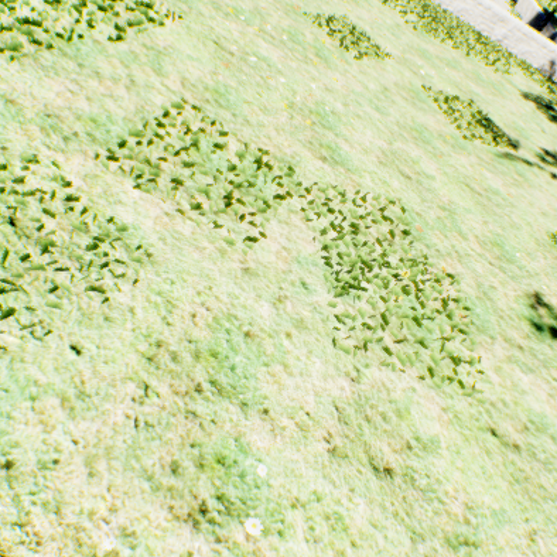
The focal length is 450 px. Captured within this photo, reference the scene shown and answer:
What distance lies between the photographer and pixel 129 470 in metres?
2.59

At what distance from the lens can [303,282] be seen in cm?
395

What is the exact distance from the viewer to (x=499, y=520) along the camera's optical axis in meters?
3.17

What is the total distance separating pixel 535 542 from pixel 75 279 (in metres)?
3.78

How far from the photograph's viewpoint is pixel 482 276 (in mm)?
5105

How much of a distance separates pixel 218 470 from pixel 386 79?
23.8 ft

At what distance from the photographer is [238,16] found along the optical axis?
6.91 metres

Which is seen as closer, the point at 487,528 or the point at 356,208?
the point at 487,528

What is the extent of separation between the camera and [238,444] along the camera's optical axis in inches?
113

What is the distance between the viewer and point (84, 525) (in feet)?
7.77

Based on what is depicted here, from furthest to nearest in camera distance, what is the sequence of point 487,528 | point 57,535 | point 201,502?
point 487,528 → point 201,502 → point 57,535

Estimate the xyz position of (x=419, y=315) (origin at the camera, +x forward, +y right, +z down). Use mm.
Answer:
(4246, 1375, 364)

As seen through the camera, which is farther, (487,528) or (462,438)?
(462,438)

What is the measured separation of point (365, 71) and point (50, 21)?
478cm

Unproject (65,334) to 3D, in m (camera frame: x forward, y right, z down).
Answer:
(2.94, -1.27, 0.34)

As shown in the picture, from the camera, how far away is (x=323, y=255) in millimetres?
4270

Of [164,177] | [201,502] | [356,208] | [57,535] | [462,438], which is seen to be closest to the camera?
[57,535]

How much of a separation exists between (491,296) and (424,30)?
895 cm

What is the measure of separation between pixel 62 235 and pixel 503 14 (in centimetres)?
1515

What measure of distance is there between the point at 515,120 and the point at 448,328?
7506 millimetres

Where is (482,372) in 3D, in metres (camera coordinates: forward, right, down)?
(4.02, 1.92, 0.88)

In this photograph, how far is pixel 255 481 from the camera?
2.77m

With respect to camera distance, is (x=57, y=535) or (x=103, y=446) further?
(x=103, y=446)
